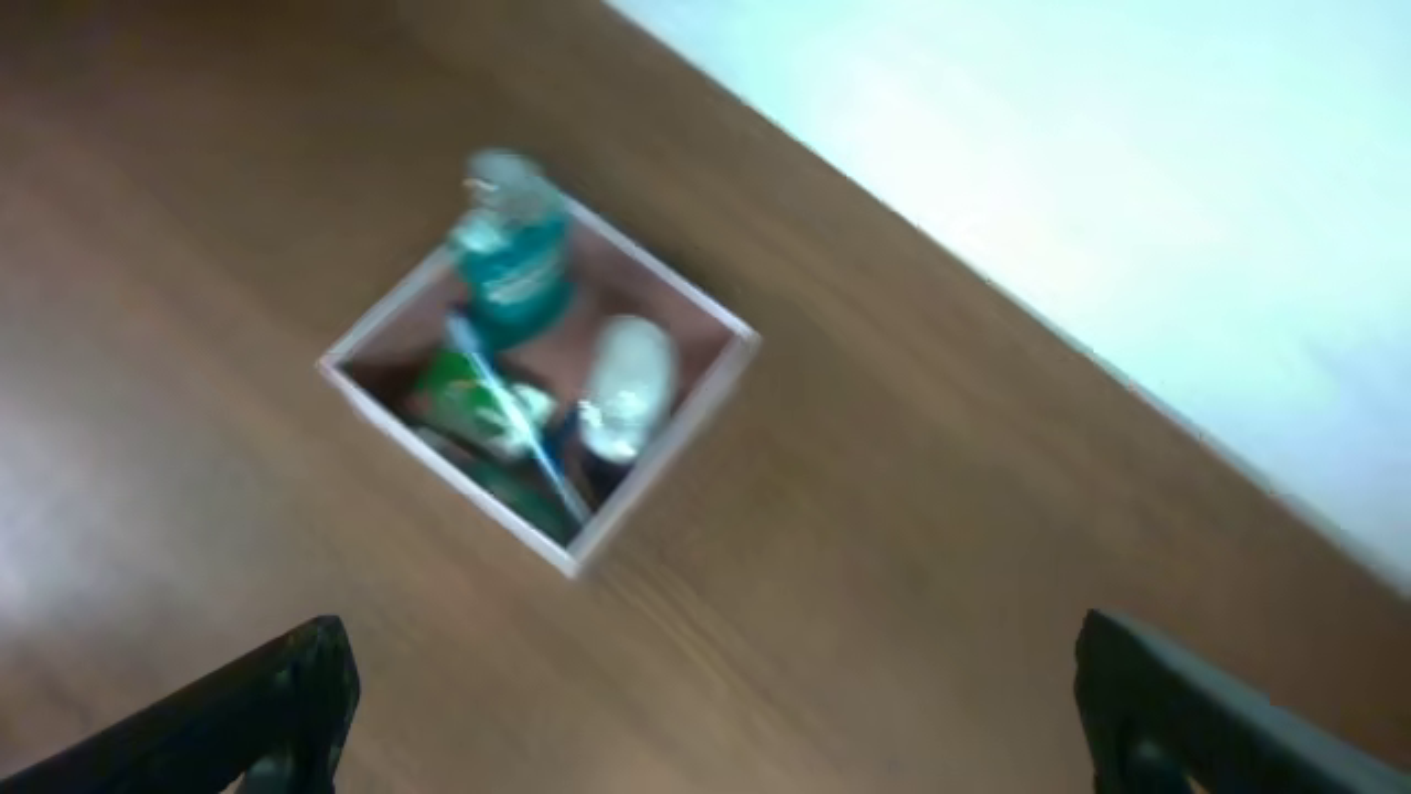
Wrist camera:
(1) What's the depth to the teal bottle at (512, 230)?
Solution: Maybe 44.7 cm.
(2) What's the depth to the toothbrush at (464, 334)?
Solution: Maybe 49.9 cm.
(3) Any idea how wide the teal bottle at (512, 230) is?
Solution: About 7.2 cm across.
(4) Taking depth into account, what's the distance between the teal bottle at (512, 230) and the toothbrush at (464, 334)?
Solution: I'd say 9.3 cm.
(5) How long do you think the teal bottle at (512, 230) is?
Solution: It's about 13.2 cm long.
